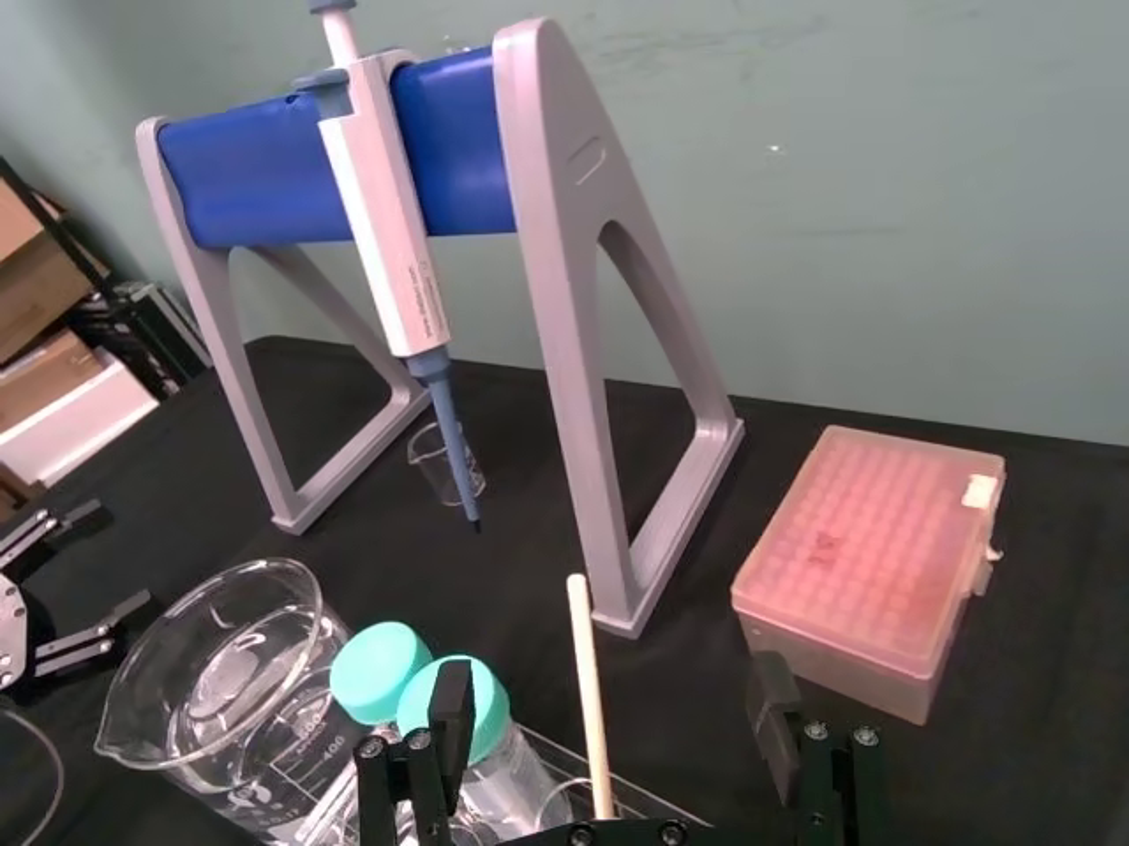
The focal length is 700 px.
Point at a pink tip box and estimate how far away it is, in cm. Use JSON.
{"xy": [859, 573], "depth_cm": 29.4}
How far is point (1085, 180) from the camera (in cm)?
53.2
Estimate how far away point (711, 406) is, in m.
0.427
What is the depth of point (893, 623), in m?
0.274
